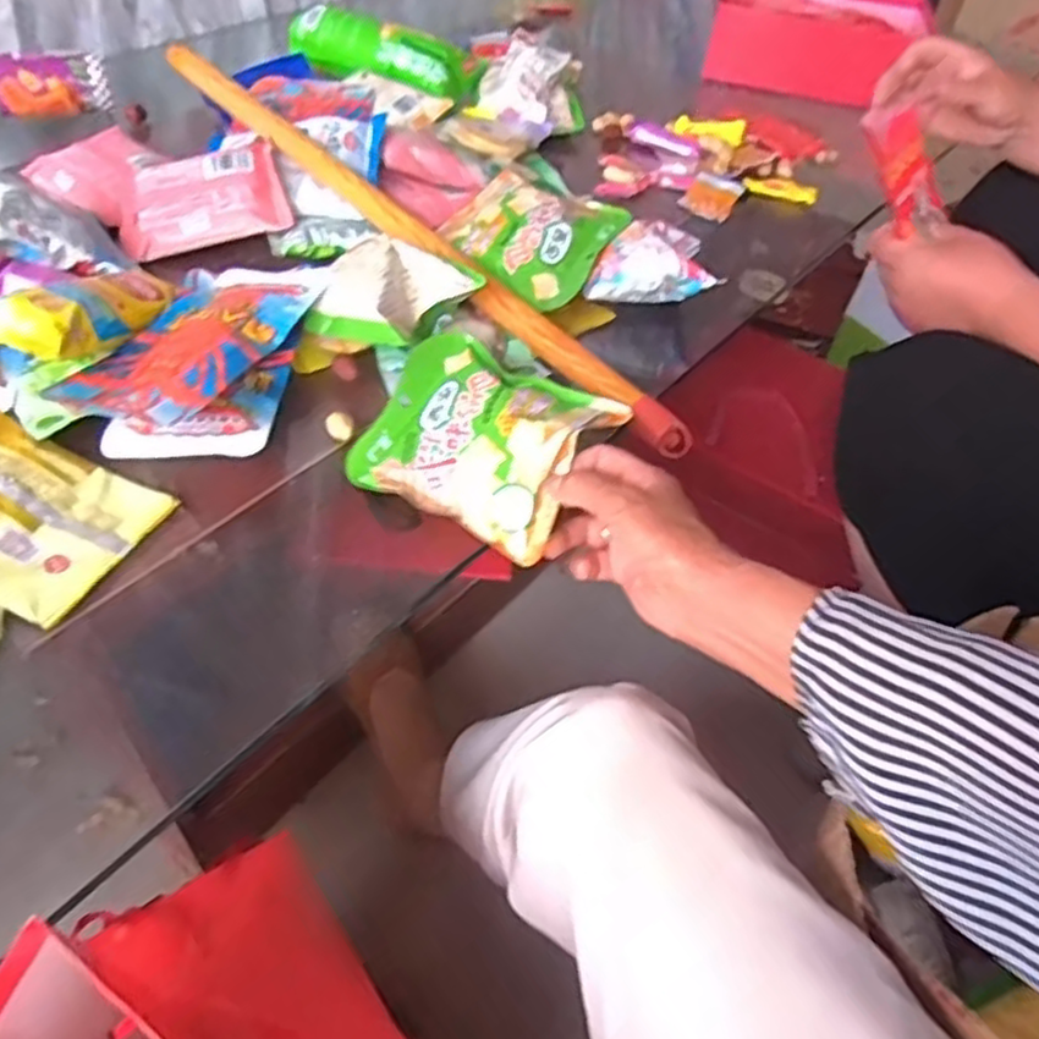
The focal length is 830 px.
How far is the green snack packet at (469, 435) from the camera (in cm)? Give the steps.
Endpoints: (360, 435), (552, 529)
True size ≈ 13.5 cm
Size in pixels = √((552 - 360)² + (529 - 435)²) = 214 px
Depth = focal length · true size / size in pixels = 830 · 13.5 / 214 = 52.4 cm
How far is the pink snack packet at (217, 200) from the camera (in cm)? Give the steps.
Endpoints: (119, 232), (286, 192)
True size ≈ 14.0 cm
Size in pixels = √((286 - 119)² + (232 - 192)²) = 172 px
Depth = focal length · true size / size in pixels = 830 · 14.0 / 172 = 67.6 cm
